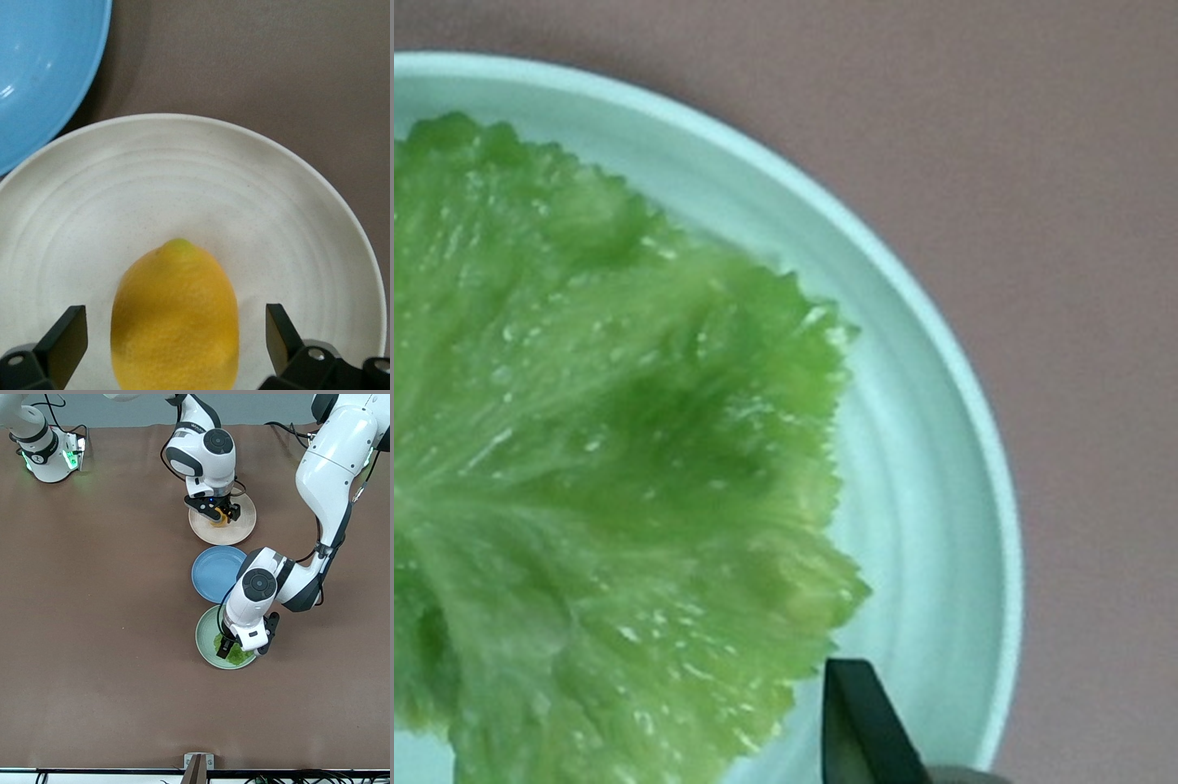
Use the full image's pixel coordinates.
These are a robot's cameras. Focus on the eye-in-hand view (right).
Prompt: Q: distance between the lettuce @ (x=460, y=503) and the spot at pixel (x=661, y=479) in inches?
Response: ~1.3 inches

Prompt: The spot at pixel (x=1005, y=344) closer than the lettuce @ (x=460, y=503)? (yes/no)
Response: no

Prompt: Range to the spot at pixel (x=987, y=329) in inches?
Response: ~7.7 inches

